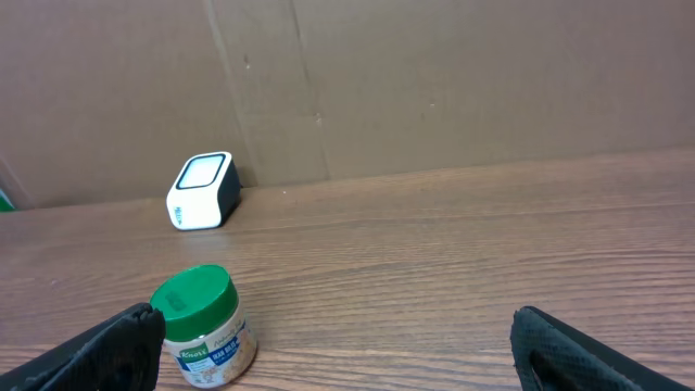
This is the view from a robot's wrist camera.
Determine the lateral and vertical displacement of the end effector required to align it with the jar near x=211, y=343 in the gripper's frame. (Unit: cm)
left by 10.5cm, then down by 15.0cm
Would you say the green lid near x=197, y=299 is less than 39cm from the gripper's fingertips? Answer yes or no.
yes
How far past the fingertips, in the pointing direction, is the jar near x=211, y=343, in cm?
roughly 12.9cm
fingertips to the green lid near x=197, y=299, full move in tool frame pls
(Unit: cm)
left by 11.8cm, then down by 12.0cm, then forward by 14.6cm
